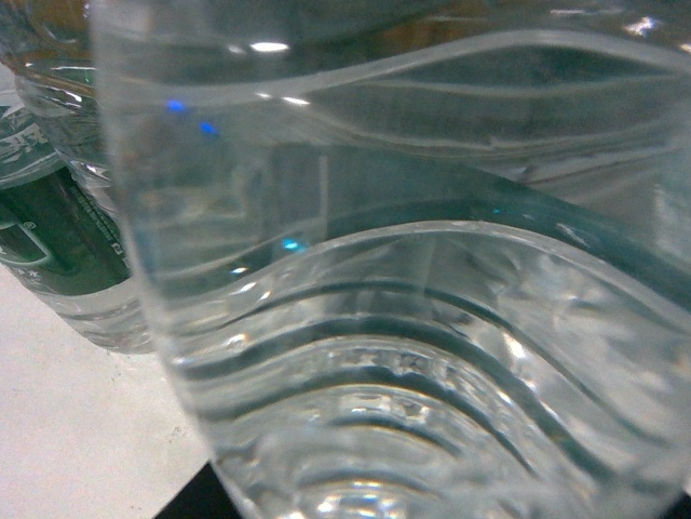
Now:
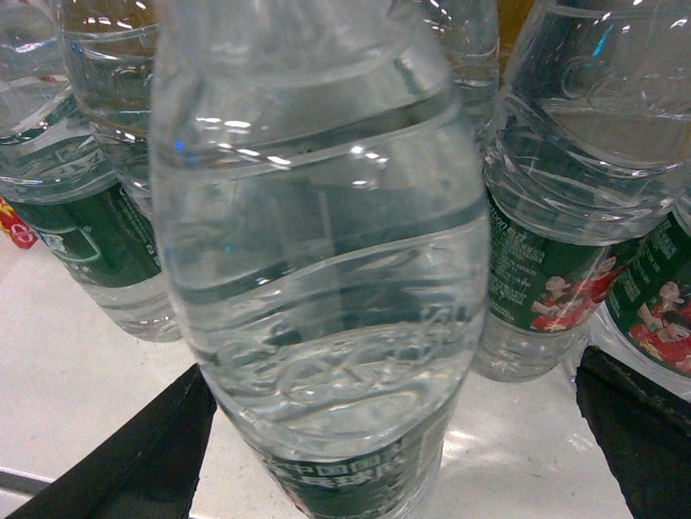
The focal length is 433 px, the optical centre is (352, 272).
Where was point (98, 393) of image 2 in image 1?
[60, 416]
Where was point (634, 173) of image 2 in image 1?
out of view
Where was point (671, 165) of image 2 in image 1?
out of view
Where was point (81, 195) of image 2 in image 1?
[19, 180]
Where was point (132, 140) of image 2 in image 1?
[77, 102]
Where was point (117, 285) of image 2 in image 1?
[77, 293]
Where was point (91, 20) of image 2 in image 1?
out of view
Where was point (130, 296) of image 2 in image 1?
[93, 305]
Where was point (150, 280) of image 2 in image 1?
[119, 286]
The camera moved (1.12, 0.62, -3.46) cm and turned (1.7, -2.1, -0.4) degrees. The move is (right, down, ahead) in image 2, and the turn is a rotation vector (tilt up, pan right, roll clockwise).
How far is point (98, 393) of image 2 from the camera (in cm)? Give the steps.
Match in image 1: (60, 416)
Lens distortion: small
With the camera's turn undone = (60, 416) rotated by (-1.7, 2.1, 0.4) degrees = (79, 425)
Parallax in y = 425 − 393 = 32 px
Pixels from centre = 425 − 272 = 153 px
Depth = (focal length × move down − pixels from centre × move ahead) ÷ parallax = (433 × 0.62 − 153 × (-3.46)) ÷ 32 = (268.46 − (-529.38)) ÷ 32 = 797.84 ÷ 32 = 24.9 cm
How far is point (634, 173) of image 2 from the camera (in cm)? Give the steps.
Match in image 1: out of view, so can't triangulate
Estimated depth ≈ 11.5 cm
